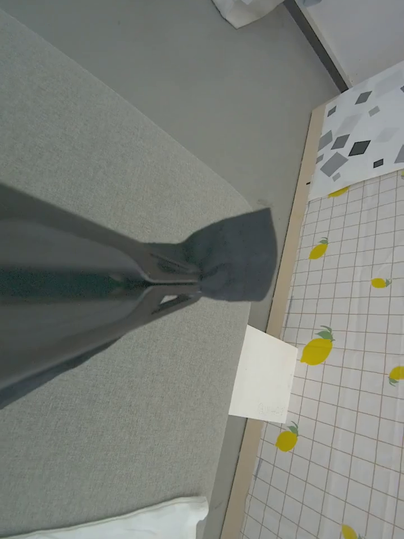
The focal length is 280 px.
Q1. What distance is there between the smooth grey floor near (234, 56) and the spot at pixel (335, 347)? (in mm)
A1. approx. 1015 mm

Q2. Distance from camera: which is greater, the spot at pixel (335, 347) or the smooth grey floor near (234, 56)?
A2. the smooth grey floor near (234, 56)

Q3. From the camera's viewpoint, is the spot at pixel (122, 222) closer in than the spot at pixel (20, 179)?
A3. no

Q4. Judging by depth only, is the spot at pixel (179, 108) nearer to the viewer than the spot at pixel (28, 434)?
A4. no

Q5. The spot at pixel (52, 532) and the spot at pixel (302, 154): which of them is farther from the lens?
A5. the spot at pixel (302, 154)

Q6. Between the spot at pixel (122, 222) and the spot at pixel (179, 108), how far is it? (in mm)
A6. approx. 656 mm

